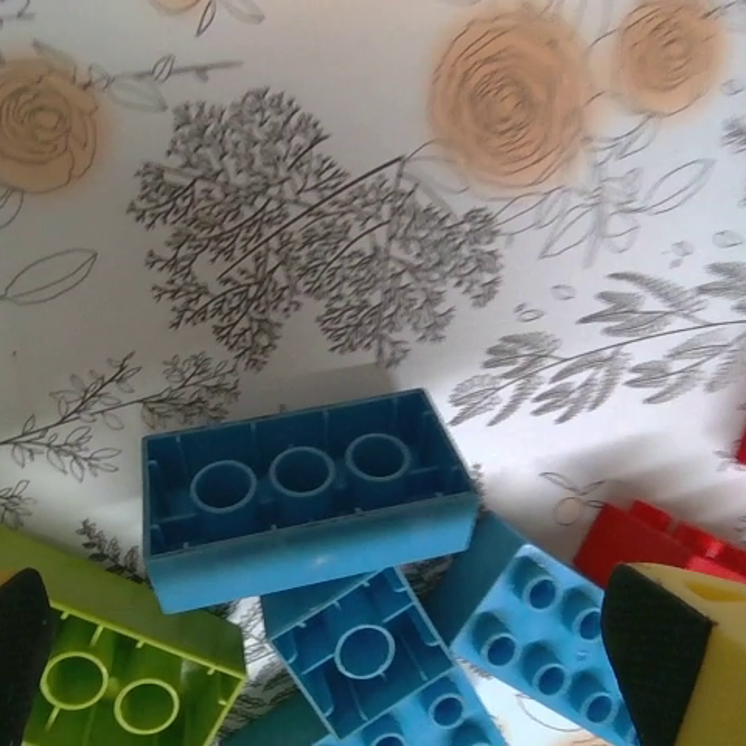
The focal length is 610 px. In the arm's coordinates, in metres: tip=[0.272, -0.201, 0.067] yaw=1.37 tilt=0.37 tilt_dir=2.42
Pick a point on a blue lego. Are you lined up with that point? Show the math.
Blue lego: at (285, 501)
Where the gripper would land: (302, 542)
Error right in the image ≈ -0.002 m
Error up in the image ≈ 0.006 m
Image right, in the arm's axes = (cos(yaw), sin(yaw)) = (cos(1.37), sin(1.37)) = (0.199, 0.980)
Image up, in the arm's axes = (-sin(yaw), cos(yaw)) = (-0.980, 0.199)
Move = error right × image right + error up × image up = -0.002 × (0.199, 0.980) + 0.006 × (-0.980, 0.199) = (-0.006, -0.001) m
Target = tip + move = (0.272, -0.201) + (-0.006, -0.001) = (0.266, -0.202) m
Length of the move = √((-0.006)² + (-0.001)²) = 0.006 m
Lined up (within 0.02 m)? 0.006 < 0.02, so yes
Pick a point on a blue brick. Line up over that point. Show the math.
Blue brick: at (358, 644)
Where the gripper would land: (302, 542)
Error right in the image ≈ 0.015 m
Error up in the image ≈ -0.033 m
Image right, in the arm's axes = (cos(yaw), sin(yaw)) = (cos(1.37), sin(1.37)) = (0.199, 0.980)
Image up, in the arm's axes = (-sin(yaw), cos(yaw)) = (-0.980, 0.199)
Move = error right × image right + error up × image up = 0.015 × (0.199, 0.980) + (-0.033) × (-0.980, 0.199) = (0.035, 0.008) m
Target = tip + move = (0.272, -0.201) + (0.035, 0.008) = (0.307, -0.193) m
Length of the move = √(0.035² + 0.008²) = 0.036 m
Lined up to begin with (within 0.02 m)? 0.036 ≥ 0.02, so no
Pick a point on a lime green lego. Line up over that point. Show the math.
Lime green lego: at (137, 676)
Where the gripper would land: (302, 542)
Error right in the image ≈ -0.034 m
Error up in the image ≈ -0.032 m
Image right, in the arm's axes = (cos(yaw), sin(yaw)) = (cos(1.37), sin(1.37)) = (0.199, 0.980)
Image up, in the arm's axes = (-sin(yaw), cos(yaw)) = (-0.980, 0.199)
Move = error right × image right + error up × image up = -0.034 × (0.199, 0.980) + (-0.032) × (-0.980, 0.199) = (0.025, -0.040) m
Target = tip + move = (0.272, -0.201) + (0.025, -0.040) = (0.297, -0.241) m
Length of the move = √(0.025² + (-0.040)²) = 0.047 m
Lined up to begin with (within 0.02 m)? 0.047 ≥ 0.02, so no
